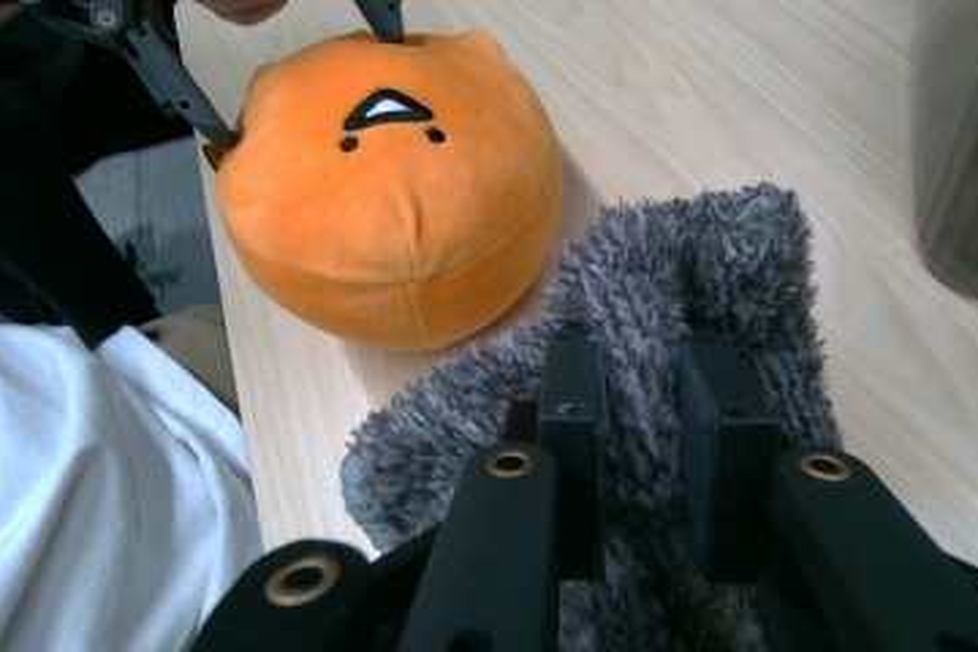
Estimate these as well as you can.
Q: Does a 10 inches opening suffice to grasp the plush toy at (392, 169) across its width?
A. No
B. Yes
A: B
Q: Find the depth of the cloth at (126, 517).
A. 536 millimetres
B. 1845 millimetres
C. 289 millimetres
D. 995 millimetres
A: C
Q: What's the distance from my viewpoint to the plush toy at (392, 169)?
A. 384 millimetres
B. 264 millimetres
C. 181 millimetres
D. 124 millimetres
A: C
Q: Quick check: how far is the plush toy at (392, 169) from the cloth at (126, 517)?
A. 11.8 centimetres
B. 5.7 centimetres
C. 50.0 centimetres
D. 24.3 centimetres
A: D
